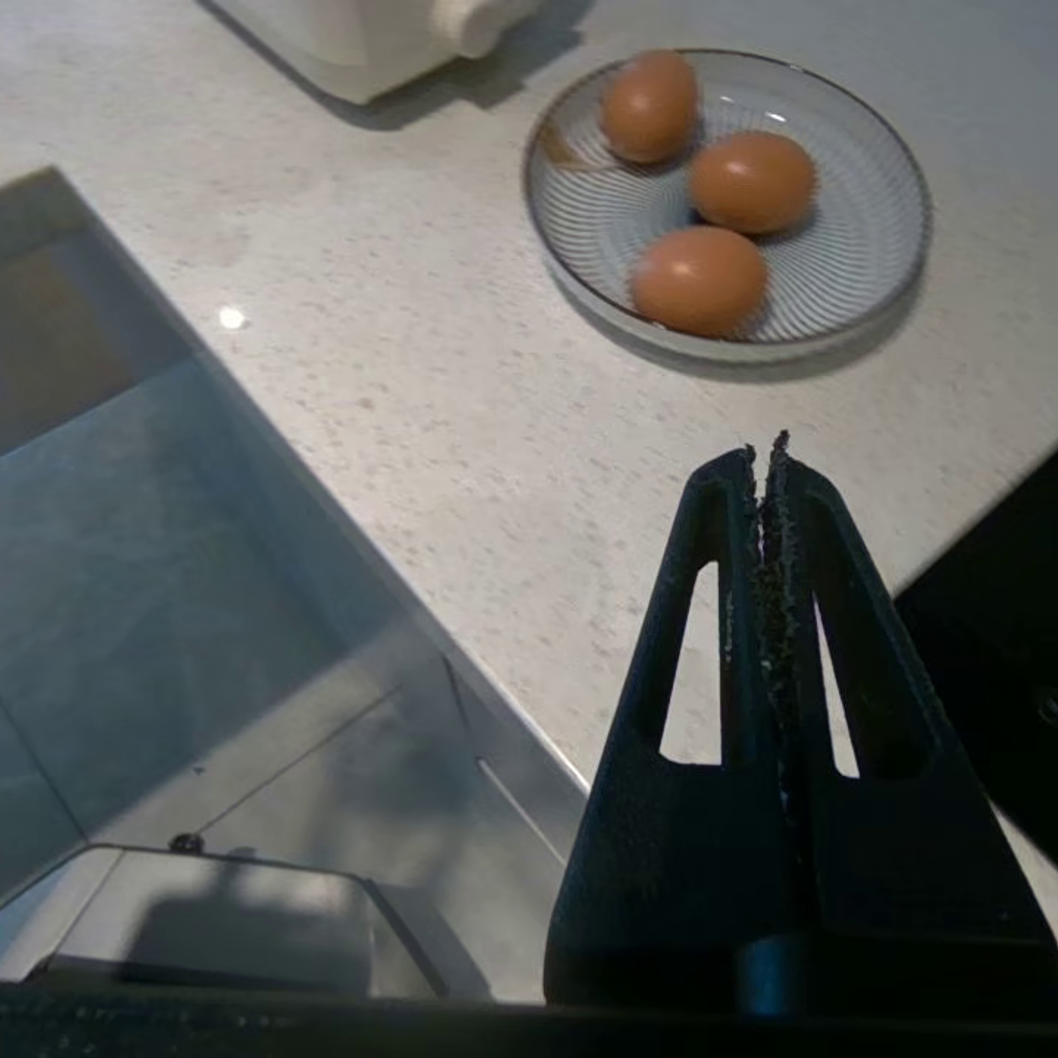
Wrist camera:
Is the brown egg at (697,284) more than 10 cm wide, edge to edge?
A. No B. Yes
A. No
